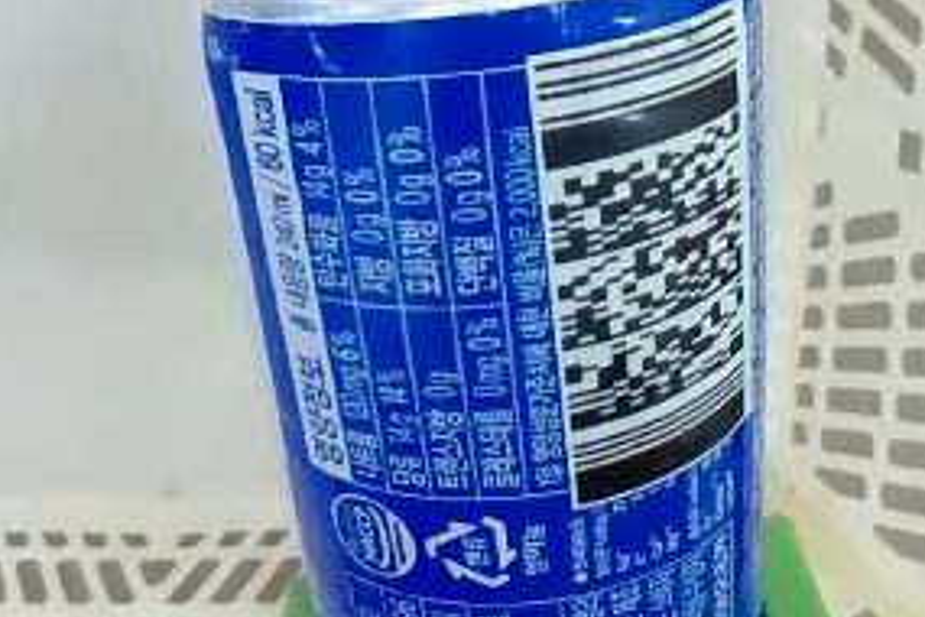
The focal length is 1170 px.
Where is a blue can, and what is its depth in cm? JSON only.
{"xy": [491, 423], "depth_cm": 9.6}
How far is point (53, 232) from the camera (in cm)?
31.8
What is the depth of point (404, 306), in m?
0.09
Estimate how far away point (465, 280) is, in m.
0.09
